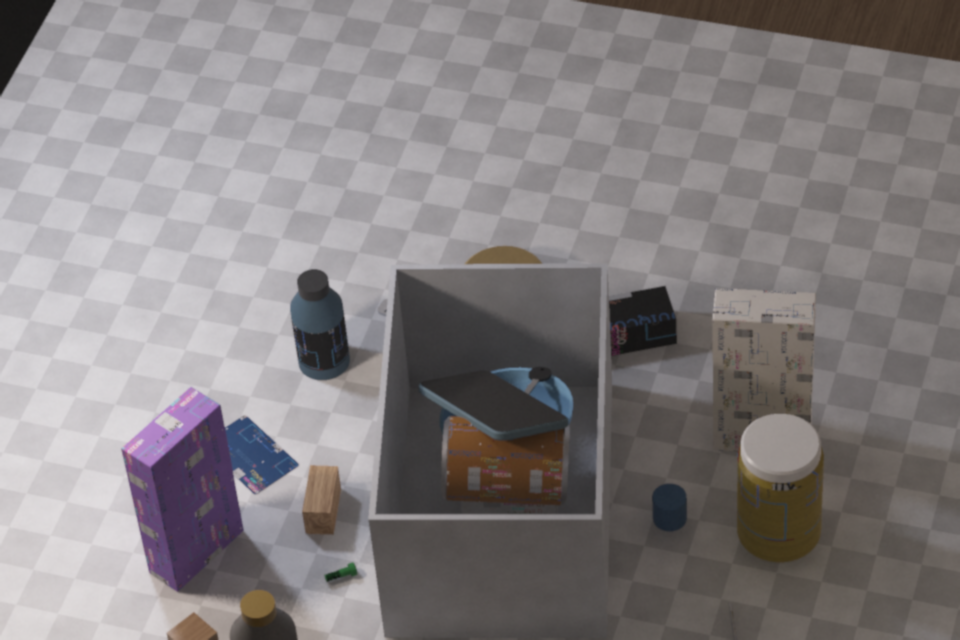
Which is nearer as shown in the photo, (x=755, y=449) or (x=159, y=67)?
(x=755, y=449)

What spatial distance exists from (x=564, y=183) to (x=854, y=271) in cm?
31.6

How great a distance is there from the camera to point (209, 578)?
280.7cm

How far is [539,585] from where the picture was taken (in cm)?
268.3

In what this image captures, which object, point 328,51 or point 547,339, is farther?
point 328,51

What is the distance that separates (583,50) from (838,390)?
1.780ft

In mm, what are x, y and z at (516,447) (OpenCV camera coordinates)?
(32, 111, 2660)

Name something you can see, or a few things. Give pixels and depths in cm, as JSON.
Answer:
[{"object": "bottle", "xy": [319, 327], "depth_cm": 290.6}, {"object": "block", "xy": [321, 500], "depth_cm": 282.0}]

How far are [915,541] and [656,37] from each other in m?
0.722

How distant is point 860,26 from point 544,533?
2071 mm

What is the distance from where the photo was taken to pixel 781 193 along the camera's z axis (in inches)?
121.90

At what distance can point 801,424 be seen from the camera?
8.930 feet

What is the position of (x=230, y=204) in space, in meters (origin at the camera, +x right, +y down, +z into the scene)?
(-0.255, -0.118, 3.131)

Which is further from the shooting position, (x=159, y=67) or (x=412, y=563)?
(x=159, y=67)

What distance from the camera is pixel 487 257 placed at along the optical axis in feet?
9.880

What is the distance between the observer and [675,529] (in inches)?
110.68

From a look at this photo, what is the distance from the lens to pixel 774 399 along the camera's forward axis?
2.810 m

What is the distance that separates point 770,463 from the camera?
8.838 feet
